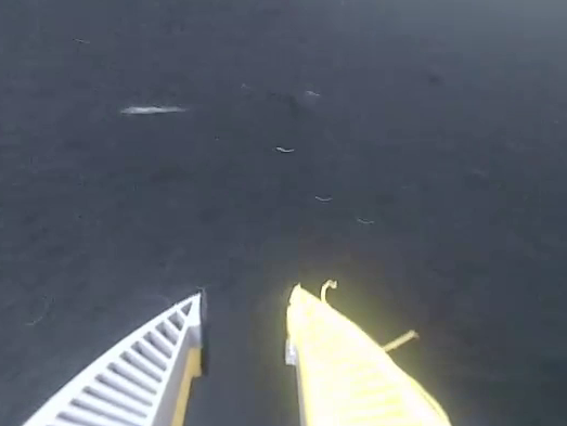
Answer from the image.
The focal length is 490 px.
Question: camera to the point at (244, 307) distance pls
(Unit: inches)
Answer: 8.6 inches

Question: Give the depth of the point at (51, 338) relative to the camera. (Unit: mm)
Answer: 194 millimeters

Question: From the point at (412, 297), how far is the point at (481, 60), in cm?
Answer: 21.5 centimeters

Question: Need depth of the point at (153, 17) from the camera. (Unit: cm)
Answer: 33.8 centimeters

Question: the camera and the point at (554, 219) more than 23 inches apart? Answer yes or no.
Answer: No

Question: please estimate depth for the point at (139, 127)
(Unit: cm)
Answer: 27.3 centimeters

